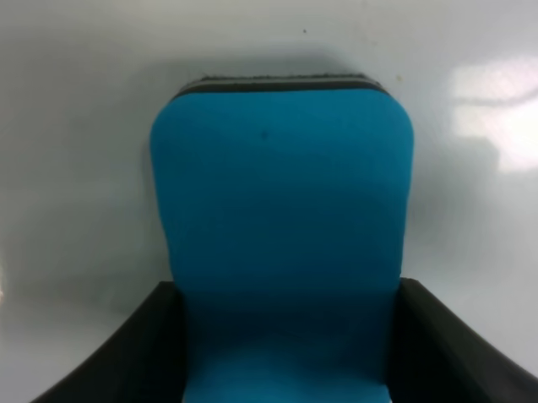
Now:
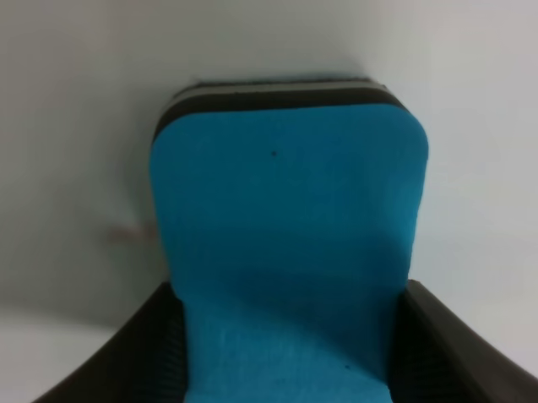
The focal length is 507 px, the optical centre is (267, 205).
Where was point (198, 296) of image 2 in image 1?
moved
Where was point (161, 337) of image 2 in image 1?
on the gripper
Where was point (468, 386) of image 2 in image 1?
on the gripper
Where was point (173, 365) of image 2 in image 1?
on the gripper
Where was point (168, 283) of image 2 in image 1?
on the gripper
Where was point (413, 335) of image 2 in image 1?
on the gripper
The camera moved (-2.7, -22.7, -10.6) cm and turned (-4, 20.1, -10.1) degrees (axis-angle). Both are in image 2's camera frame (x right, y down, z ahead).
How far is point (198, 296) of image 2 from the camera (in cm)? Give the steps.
Match in image 1: it moved, so can't triangulate
Depth by eye ≈ 10.5 cm
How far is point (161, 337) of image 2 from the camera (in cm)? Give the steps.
Match in image 1: it moves with the camera, so can't triangulate
Depth by eye ≈ 9.4 cm
